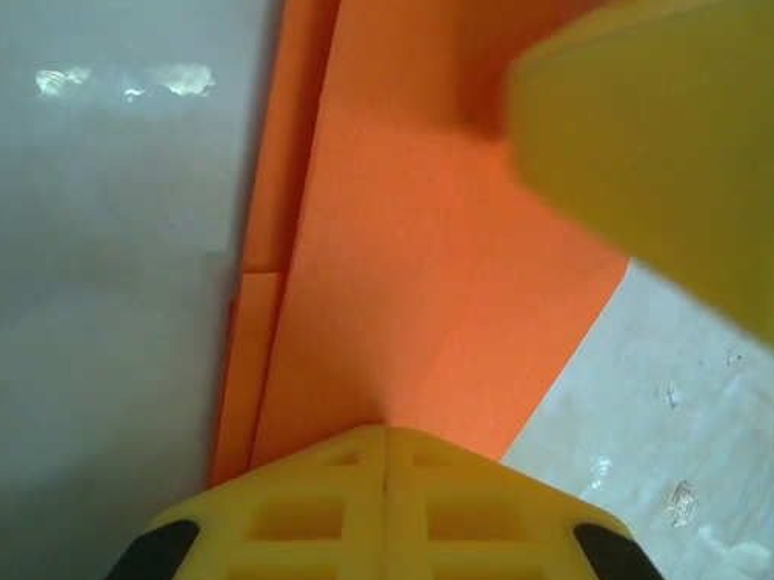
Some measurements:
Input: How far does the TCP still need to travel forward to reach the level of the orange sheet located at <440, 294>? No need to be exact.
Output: That'd be 0.01 m.
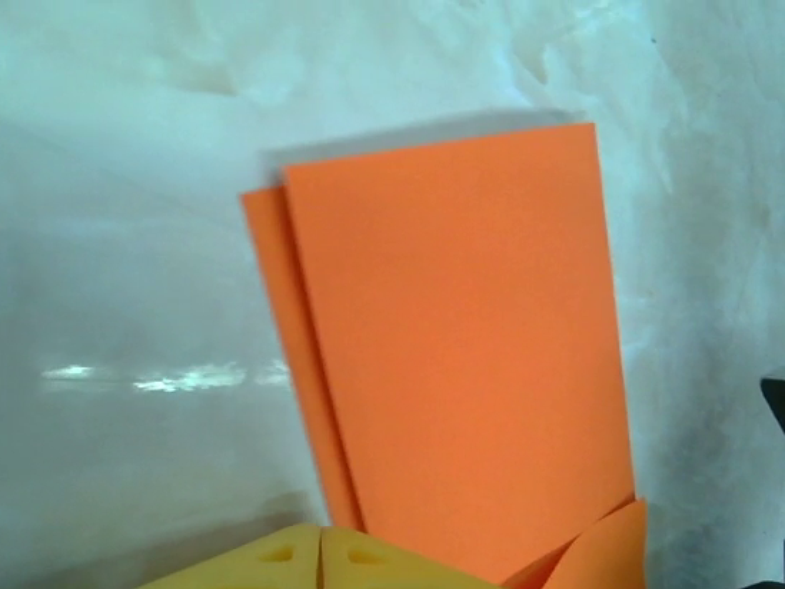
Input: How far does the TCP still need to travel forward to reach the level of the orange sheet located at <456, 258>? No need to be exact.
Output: That'd be 0.04 m.
